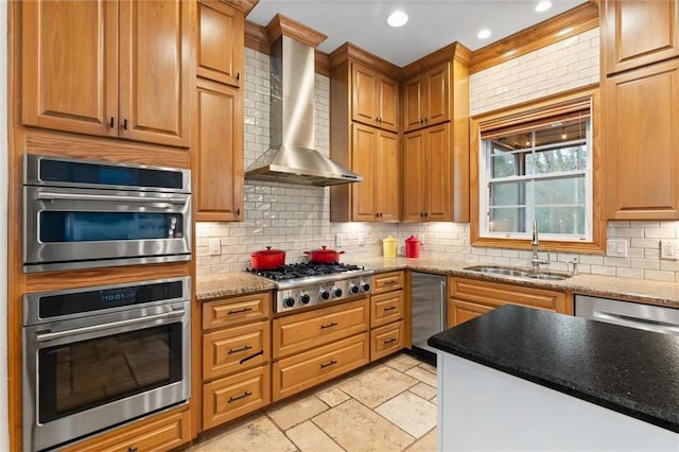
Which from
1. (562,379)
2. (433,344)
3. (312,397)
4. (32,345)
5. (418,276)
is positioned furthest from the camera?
(418,276)

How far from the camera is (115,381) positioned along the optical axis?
65.7 inches

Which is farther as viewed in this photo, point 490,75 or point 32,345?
point 490,75

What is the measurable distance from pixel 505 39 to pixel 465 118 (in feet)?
2.50

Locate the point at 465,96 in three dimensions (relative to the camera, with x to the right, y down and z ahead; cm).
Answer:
(132, -136, 344)

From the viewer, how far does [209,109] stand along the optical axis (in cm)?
236

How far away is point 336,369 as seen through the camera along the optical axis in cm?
268

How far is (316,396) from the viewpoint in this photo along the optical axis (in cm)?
255

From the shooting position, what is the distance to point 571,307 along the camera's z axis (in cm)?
222

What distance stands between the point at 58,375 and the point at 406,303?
8.56ft

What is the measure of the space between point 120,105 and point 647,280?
3629 millimetres

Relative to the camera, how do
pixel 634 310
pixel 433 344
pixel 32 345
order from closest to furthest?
1. pixel 433 344
2. pixel 32 345
3. pixel 634 310

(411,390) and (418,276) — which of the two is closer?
(411,390)

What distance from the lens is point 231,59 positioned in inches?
96.7

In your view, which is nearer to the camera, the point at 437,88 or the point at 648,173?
the point at 648,173

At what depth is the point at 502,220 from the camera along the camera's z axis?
340cm

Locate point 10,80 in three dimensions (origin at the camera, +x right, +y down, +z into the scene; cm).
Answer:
(-140, -62, 140)

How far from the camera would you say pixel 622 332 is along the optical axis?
3.69 feet

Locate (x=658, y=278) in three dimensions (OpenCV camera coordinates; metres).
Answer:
(2.37, 0.39, 2.44)

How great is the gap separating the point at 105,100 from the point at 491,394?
205cm

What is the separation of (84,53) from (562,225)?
11.9 feet

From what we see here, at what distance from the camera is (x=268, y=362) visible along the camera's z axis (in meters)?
2.29

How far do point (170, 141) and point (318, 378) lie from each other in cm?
196
